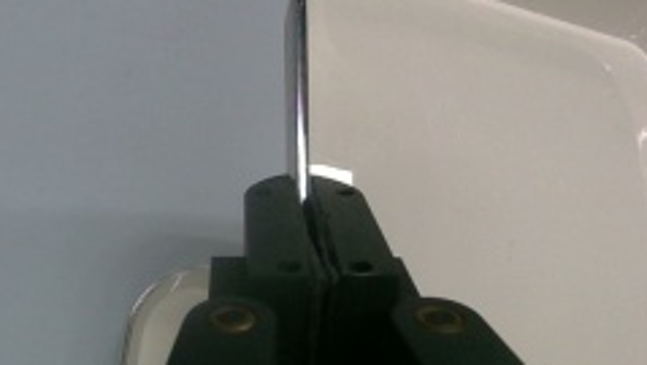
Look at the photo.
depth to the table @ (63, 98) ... 10.1 inches
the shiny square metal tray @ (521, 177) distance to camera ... 7.9 inches
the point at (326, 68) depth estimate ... 7.0 inches
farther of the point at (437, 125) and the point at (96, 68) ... the point at (96, 68)
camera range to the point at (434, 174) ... 7.3 inches
